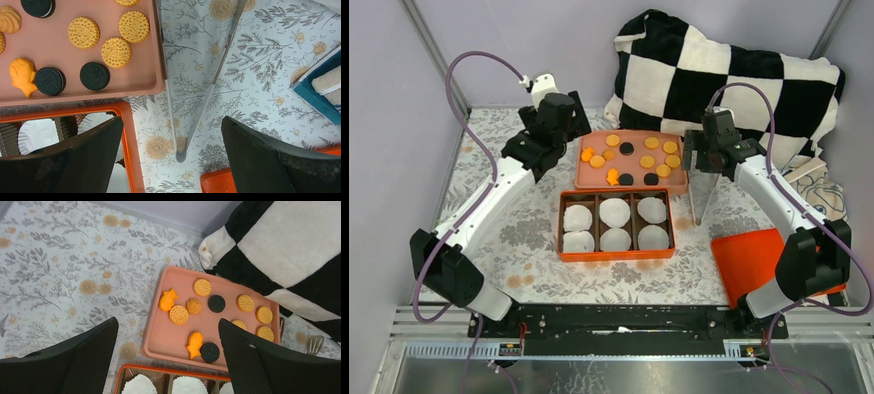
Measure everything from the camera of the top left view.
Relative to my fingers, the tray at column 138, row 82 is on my left.
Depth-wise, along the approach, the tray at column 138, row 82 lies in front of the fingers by 12 centimetres.
